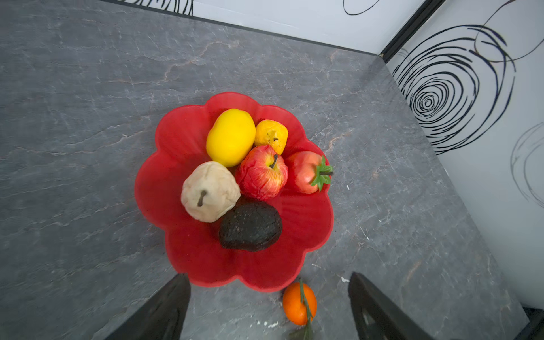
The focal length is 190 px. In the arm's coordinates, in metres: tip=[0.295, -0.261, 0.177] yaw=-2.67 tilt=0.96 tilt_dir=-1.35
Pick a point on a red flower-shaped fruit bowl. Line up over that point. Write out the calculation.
Red flower-shaped fruit bowl: at (267, 269)
Spot straight below the gripper: (228, 277)
Offset right in the picture ~ 0.047 m
Offset up in the picture ~ 0.006 m
Picture right, in the arm's axes = (cos(yaw), sin(yaw)) = (cos(-2.67), sin(-2.67)) = (-0.891, -0.454)
Picture up, in the arm's axes = (-sin(yaw), cos(yaw)) = (0.454, -0.891)
Move = offset right * picture right + offset up * picture up = 0.047 * (-0.891, -0.454) + 0.006 * (0.454, -0.891) = (-0.039, -0.027) m
New position = tip + move = (0.295, -0.261) + (-0.039, -0.027) = (0.256, -0.288) m
Distance to move = sqrt((-0.039)**2 + (-0.027)**2) = 0.047 m
Already lined up (within 0.02 m)? 0.047 >= 0.02, so no
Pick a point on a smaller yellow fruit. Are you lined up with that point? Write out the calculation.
Smaller yellow fruit: at (271, 133)
Spot straight below the gripper: (228, 277)
Offset right in the picture ~ 0.043 m
Offset up in the picture ~ 0.171 m
Picture right, in the arm's axes = (cos(yaw), sin(yaw)) = (cos(-2.67), sin(-2.67)) = (-0.891, -0.454)
Picture up, in the arm's axes = (-sin(yaw), cos(yaw)) = (0.454, -0.891)
Move = offset right * picture right + offset up * picture up = 0.043 * (-0.891, -0.454) + 0.171 * (0.454, -0.891) = (0.039, -0.172) m
New position = tip + move = (0.295, -0.261) + (0.039, -0.172) = (0.334, -0.433) m
Distance to move = sqrt(0.039**2 + (-0.172)**2) = 0.176 m
Lined up (within 0.02 m)? 0.176 >= 0.02, so no
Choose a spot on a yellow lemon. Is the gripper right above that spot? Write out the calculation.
Yellow lemon: at (231, 135)
Spot straight below the gripper: (228, 277)
Offset right in the picture ~ -0.012 m
Offset up in the picture ~ 0.154 m
Picture right, in the arm's axes = (cos(yaw), sin(yaw)) = (cos(-2.67), sin(-2.67)) = (-0.891, -0.454)
Picture up, in the arm's axes = (-sin(yaw), cos(yaw)) = (0.454, -0.891)
Move = offset right * picture right + offset up * picture up = -0.012 * (-0.891, -0.454) + 0.154 * (0.454, -0.891) = (0.081, -0.132) m
New position = tip + move = (0.295, -0.261) + (0.081, -0.132) = (0.376, -0.393) m
Distance to move = sqrt(0.081**2 + (-0.132)**2) = 0.155 m
Lined up (within 0.02 m)? 0.155 >= 0.02, so no
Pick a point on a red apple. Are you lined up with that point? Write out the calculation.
Red apple: at (261, 172)
Spot straight below the gripper: (228, 277)
Offset right in the picture ~ 0.027 m
Offset up in the picture ~ 0.106 m
Picture right, in the arm's axes = (cos(yaw), sin(yaw)) = (cos(-2.67), sin(-2.67)) = (-0.891, -0.454)
Picture up, in the arm's axes = (-sin(yaw), cos(yaw)) = (0.454, -0.891)
Move = offset right * picture right + offset up * picture up = 0.027 * (-0.891, -0.454) + 0.106 * (0.454, -0.891) = (0.024, -0.107) m
New position = tip + move = (0.295, -0.261) + (0.024, -0.107) = (0.319, -0.368) m
Distance to move = sqrt(0.024**2 + (-0.107)**2) = 0.110 m
Lined up (within 0.02 m)? 0.110 >= 0.02, so no
